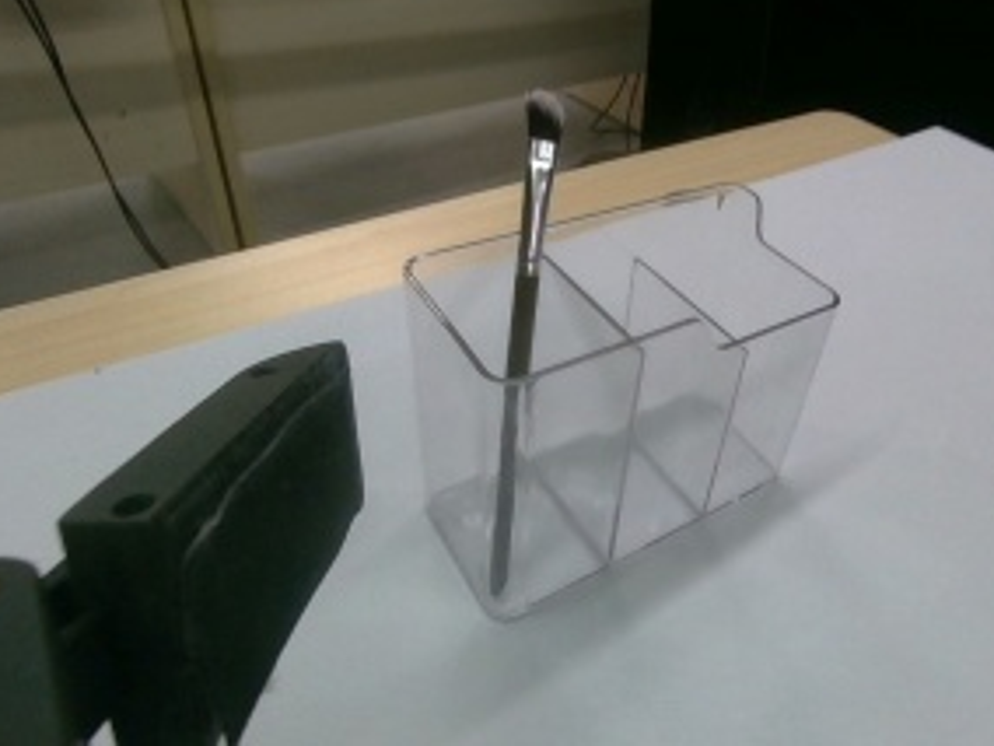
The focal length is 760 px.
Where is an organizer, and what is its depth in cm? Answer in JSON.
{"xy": [603, 439], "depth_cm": 21.0}
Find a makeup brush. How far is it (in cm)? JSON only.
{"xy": [544, 106], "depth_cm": 22.1}
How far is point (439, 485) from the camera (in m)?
0.242
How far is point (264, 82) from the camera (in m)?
1.340
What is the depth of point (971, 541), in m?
0.281
